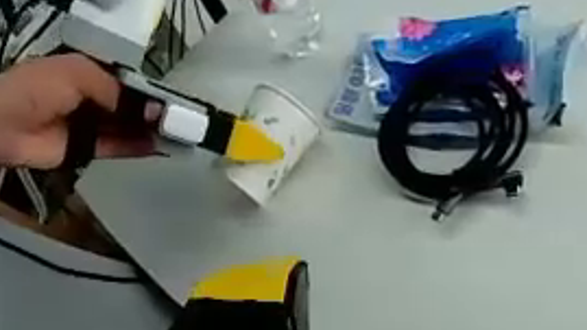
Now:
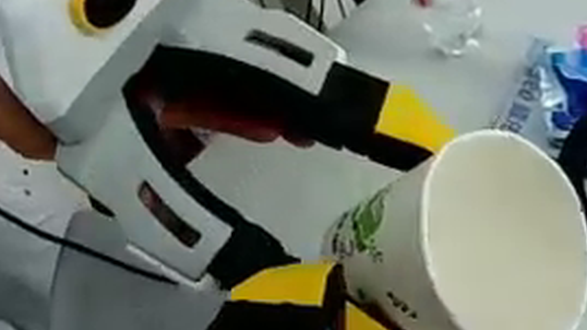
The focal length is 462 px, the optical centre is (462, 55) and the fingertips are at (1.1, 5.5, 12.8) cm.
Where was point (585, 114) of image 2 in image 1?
[404, 90]
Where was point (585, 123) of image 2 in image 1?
[404, 98]
